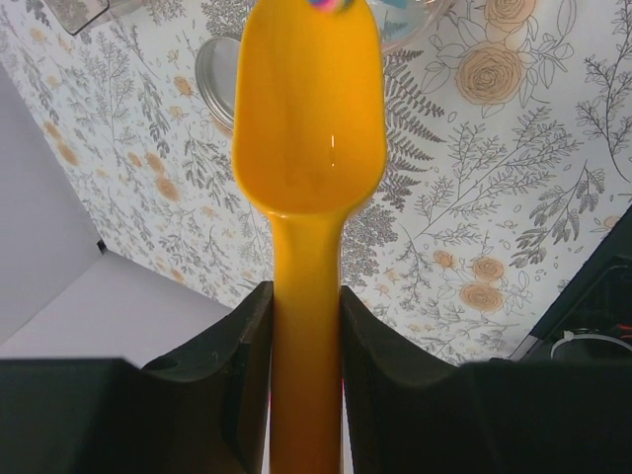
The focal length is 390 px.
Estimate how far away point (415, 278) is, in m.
0.408
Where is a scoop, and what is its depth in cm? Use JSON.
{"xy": [310, 140], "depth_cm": 15.5}
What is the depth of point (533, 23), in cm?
21.8
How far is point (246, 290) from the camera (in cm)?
60.8
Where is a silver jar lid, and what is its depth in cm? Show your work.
Location: (218, 54)
Endpoints: (212, 115), (218, 36)
Apparent size = √((218 − 212)² + (115 − 36)²) = 79 px
Physical size ≈ 7.1 cm
Depth = focal length × physical size / apparent size = 390 × 7.1 / 79 = 35.1 cm
